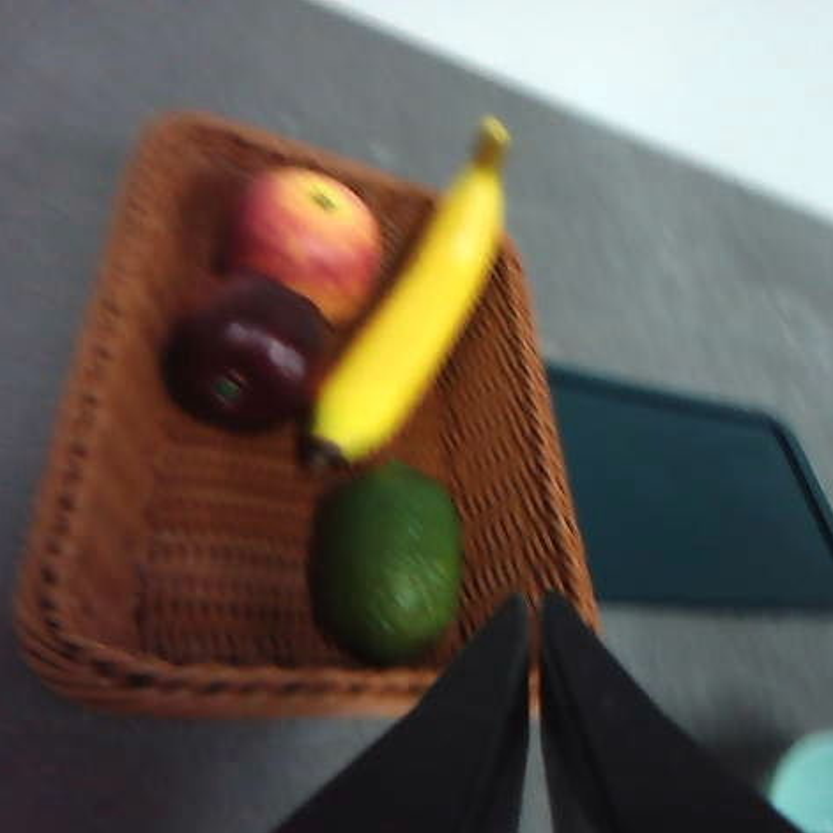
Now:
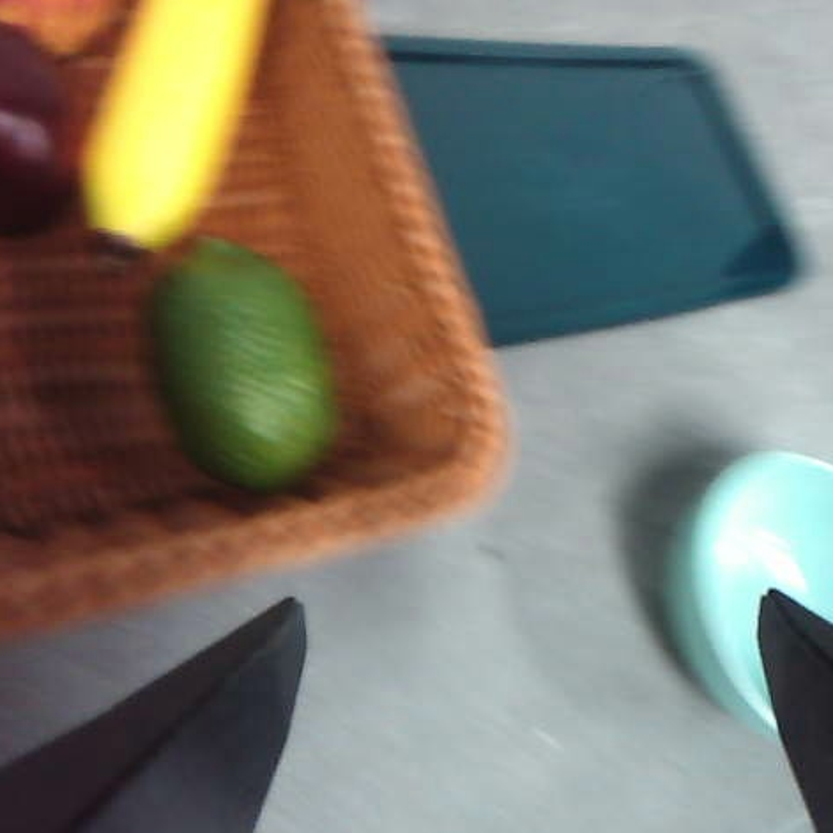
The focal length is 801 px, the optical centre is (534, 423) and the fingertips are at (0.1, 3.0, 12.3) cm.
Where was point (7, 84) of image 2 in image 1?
[293, 328]
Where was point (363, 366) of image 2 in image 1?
[477, 584]
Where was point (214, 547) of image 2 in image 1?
[322, 688]
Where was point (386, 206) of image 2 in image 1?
[524, 459]
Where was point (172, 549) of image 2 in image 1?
[284, 679]
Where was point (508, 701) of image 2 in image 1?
out of view
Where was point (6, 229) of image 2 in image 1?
[241, 426]
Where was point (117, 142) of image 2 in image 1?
[351, 376]
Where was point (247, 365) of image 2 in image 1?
[408, 545]
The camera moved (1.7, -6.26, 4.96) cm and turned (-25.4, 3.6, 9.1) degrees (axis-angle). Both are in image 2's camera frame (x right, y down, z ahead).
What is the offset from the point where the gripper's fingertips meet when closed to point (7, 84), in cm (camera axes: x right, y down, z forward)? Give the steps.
Match in image 1: (293, 328)
Lens distortion: small
Without the rotation = (293, 328) rotated by (25.4, -3.6, -9.1) degrees = (146, -31)
Disparity in x = 146 - 7 = 139 px
Pixels from centre = 146 - 534 = -388 px
Depth = (focal length · move right - pixels from centre · move ahead) / disparity = (801 · 1.7 - (-388) · 4.96) / 139 = (1361.7 - (-1924.48)) / 139 = 3286.18 / 139 = 23.6 cm
Right of the camera = (x - centre x) · depth / focal length = (7 - 534) · 23.6 / 801 = -15.5 cm
Down from the camera = (y - centre y) · depth / focal length = (84 - 423) · 23.6 / 801 = -10.0 cm
From the fingertips = (right, down, depth) - fingertips = (-15.5, -10.0, 23.6) - (0.1, 3.0, 12.3) = (-15.6, -13.0, 11.3) cm
Between the fingers? no
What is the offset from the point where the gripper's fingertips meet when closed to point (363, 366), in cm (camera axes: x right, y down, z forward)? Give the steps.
Match in image 1: (477, 584)
Lens distortion: small
Without the rotation = (477, 584) rotated by (25.4, -3.6, -9.1) degrees = (423, 235)
Disparity in y = 235 - 366 = -131 px
Pixels from centre = 235 - 423 = -188 px
Depth = (focal length · move down - pixels from centre · move ahead) / disparity = (801 · (-6.26) - (-188) · 4.96) / (-131) = (-5014.26 - (-932.48)) / (-131) = -4081.78 / (-131) = 31.2 cm
Right of the camera = (x - centre x) · depth / focal length = (363 - 534) · 31.2 / 801 = -6.7 cm
Down from the camera = (y - centre y) · depth / focal length = (366 - 423) · 31.2 / 801 = -2.2 cm
From the fingertips = (right, down, depth) - fingertips = (-6.7, -2.2, 31.2) - (0.1, 3.0, 12.3) = (-6.8, -5.2, 18.9) cm
Between the fingers? no
